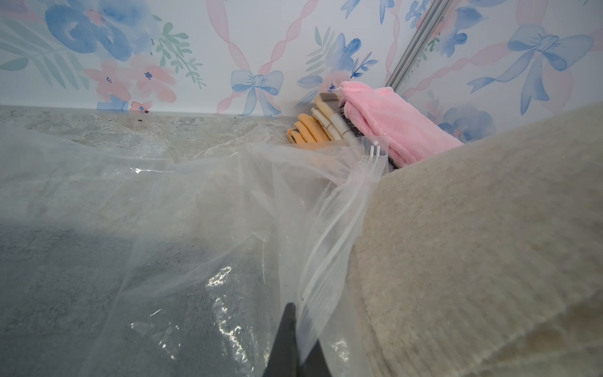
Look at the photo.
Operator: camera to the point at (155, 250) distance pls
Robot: 10.9 in.
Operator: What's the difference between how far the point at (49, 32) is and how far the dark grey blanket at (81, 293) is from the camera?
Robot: 4.2 in.
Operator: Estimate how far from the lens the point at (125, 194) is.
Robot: 12.3 in.
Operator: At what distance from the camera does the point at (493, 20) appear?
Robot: 21.5 in.
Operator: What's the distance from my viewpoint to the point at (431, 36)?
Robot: 26.2 in.
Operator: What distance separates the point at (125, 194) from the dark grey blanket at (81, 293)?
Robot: 5.3 in.
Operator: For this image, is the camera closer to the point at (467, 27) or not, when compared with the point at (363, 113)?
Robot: Nope.
